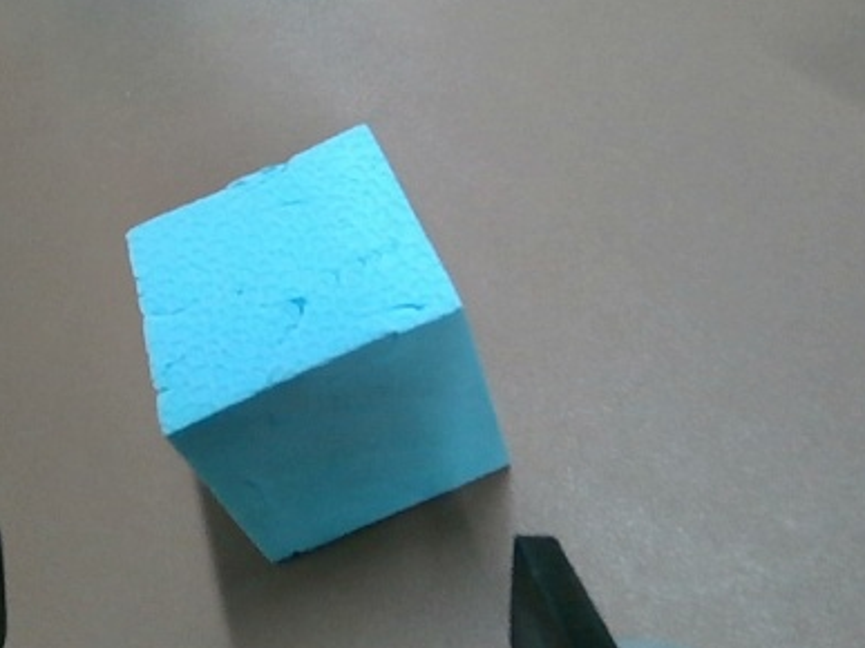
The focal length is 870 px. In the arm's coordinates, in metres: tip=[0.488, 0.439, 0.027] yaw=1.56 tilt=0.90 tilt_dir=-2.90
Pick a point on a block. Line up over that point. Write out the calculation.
Block: pixel (314, 336)
Going straight down, the gripper lands at: (323, 615)
Offset right in the picture ≈ 0.019 m
Offset up in the picture ≈ 0.030 m
Picture right, in the arm's axes = (cos(yaw), sin(yaw)) = (cos(1.56), sin(1.56)) = (0.011, 1.000)
Picture up, in the arm's axes = (-sin(yaw), cos(yaw)) = (-1.000, 0.011)
Move = offset right × picture right + offset up × picture up = 0.019 × (0.011, 1.000) + 0.030 × (-1.000, 0.011) = (-0.030, 0.019) m
New position = tip + move = (0.488, 0.439) + (-0.030, 0.019) = (0.458, 0.458) m
Length of the move = √((-0.030)² + 0.019²) = 0.036 m
Lined up before the move (within 0.02 m)? 0.036 ≥ 0.02, so no
